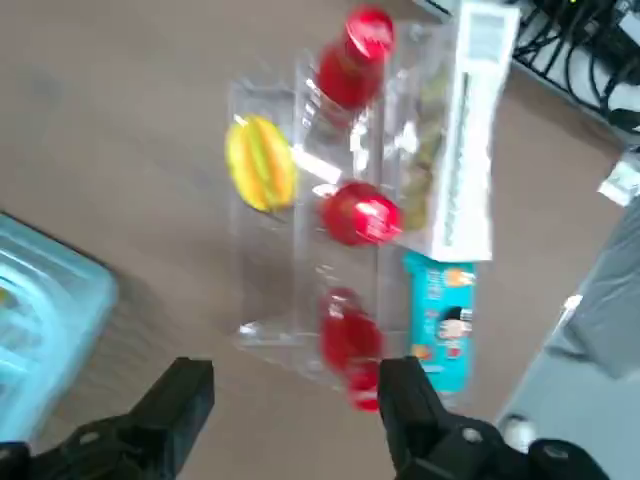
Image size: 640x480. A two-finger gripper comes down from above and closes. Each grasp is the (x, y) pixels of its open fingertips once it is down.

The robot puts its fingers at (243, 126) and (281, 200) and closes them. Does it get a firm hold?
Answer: No

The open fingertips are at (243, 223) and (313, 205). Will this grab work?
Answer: No

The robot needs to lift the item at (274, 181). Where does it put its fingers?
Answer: [[225, 181], [300, 147]]

